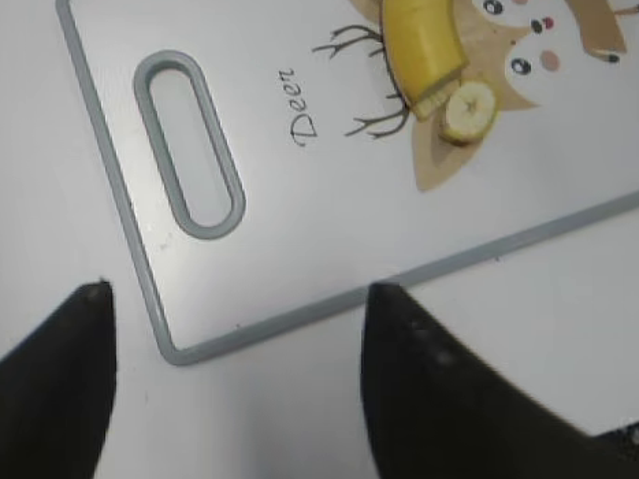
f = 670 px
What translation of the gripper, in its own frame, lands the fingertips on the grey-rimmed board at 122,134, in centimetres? 6 centimeters left, 4 centimeters down, 24 centimeters forward
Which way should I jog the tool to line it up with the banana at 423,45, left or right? right
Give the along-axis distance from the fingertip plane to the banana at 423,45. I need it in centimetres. ~24 centimeters
